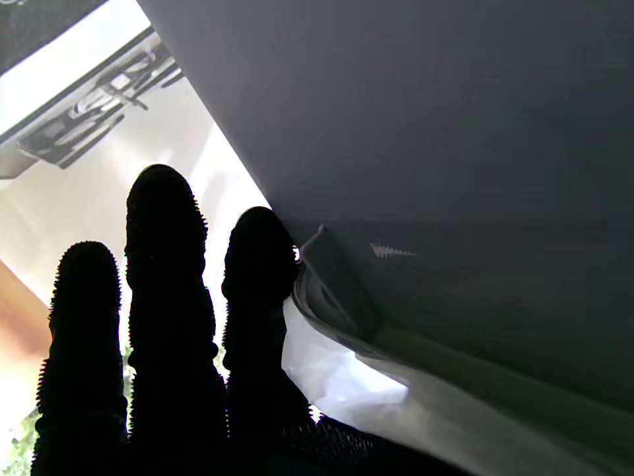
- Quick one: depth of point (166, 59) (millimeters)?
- Roughly 262 millimeters.
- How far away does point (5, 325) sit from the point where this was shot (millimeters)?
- I'd estimate 230 millimeters.
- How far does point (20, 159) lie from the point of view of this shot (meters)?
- It's roughly 0.231 meters from the lens.
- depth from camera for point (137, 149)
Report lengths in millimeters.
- Looks like 256 millimeters.
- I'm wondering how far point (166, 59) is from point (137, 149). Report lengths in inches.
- I'd say 2.8 inches.
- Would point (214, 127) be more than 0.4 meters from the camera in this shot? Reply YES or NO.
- NO
